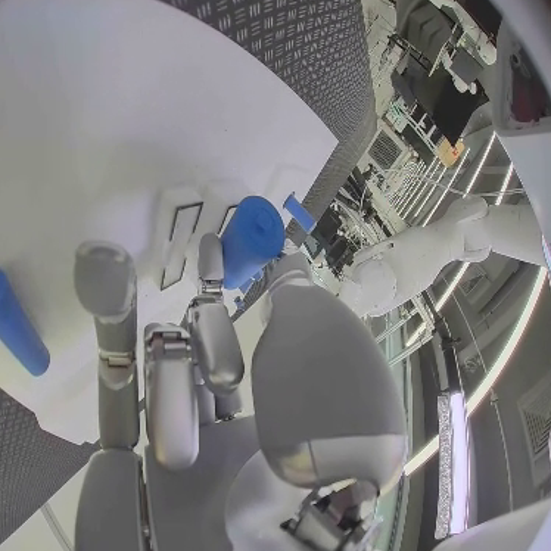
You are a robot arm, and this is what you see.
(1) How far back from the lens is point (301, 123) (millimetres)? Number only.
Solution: 156
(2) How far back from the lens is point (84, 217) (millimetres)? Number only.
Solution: 53
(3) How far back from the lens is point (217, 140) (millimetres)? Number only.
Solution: 95
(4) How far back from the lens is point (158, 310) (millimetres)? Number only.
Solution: 145
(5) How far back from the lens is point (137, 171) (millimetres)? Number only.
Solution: 66
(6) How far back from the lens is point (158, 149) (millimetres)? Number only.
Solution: 69
